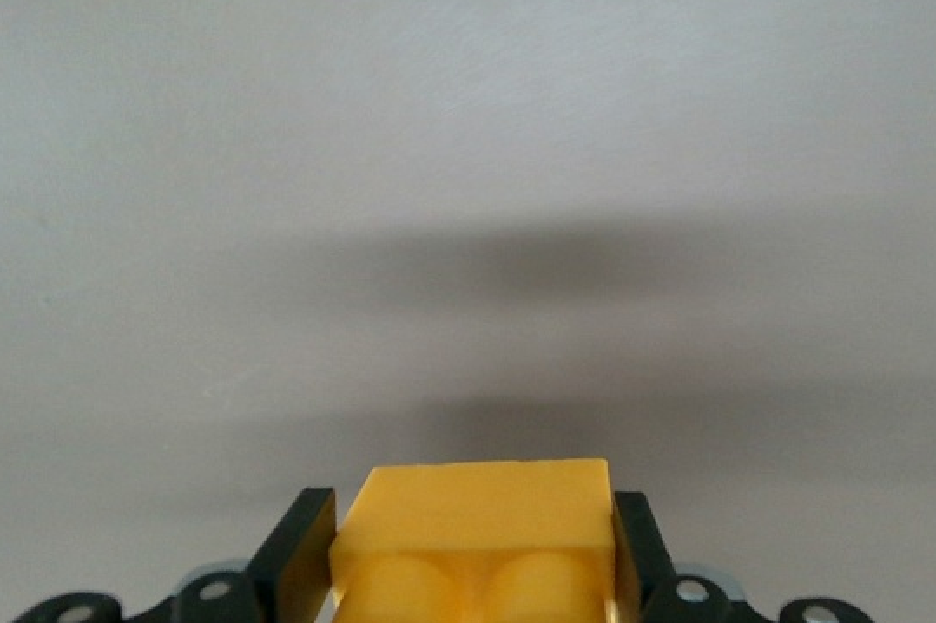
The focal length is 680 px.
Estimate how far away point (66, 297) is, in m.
0.262
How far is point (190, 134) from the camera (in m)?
0.247
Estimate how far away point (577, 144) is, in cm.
23.9
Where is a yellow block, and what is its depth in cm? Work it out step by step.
Position in the image: (469, 563)
Edge pixels: (334, 567), (613, 567)
Span in pixels = 613 - 334 = 279 px
Real span ≈ 5.8 cm
Depth = focal length × real span / span in pixels = 680 × 5.8 / 279 = 14.1 cm
